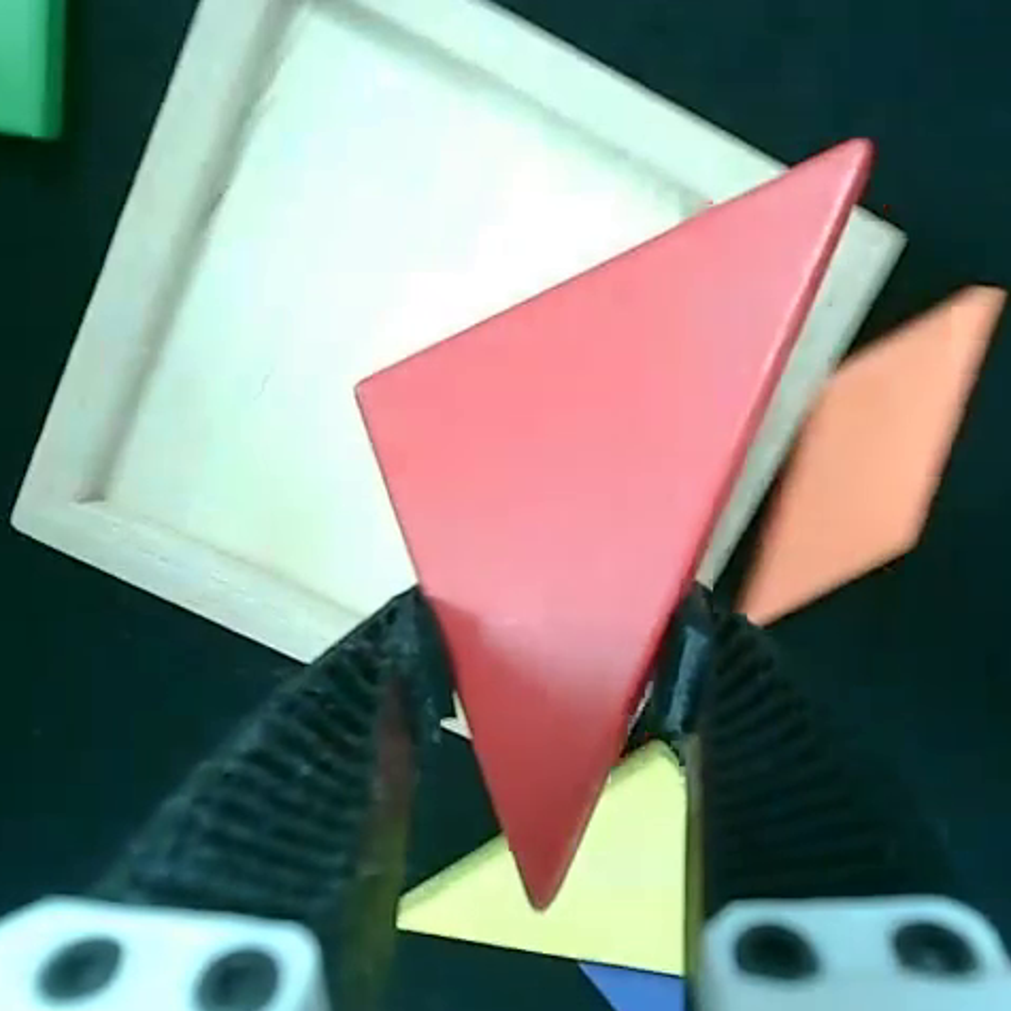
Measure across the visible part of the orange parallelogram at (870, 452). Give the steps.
Physical size ≈ 2.9 cm
Endpoints: (801, 426), (940, 480)
Size in pixels = √((940 − 801)² + (480 − 426)²) = 149 px
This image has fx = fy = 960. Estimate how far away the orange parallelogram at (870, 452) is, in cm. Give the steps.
Distance = focal length × physical size ÷ size in pixels = 960 × 2.9 ÷ 149 = 18.7 cm
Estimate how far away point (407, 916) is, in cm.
20.7
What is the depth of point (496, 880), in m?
0.20
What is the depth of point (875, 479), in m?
0.18
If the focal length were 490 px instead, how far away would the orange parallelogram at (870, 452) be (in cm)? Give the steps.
Distance = focal length × physical size ÷ size in pixels = 490 × 2.9 ÷ 149 = 9.5 cm
